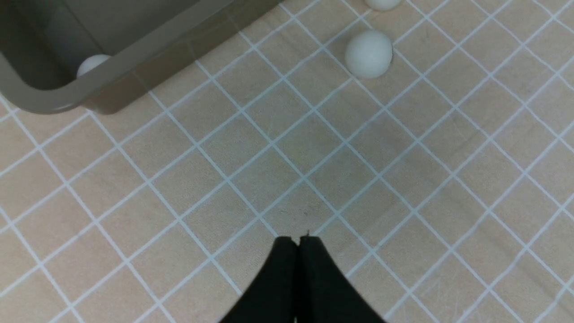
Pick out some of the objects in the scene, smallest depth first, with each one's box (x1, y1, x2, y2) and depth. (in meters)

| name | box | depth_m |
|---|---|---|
| white egg | [77, 54, 111, 78] | 0.309 |
| white egg | [345, 30, 393, 79] | 0.328 |

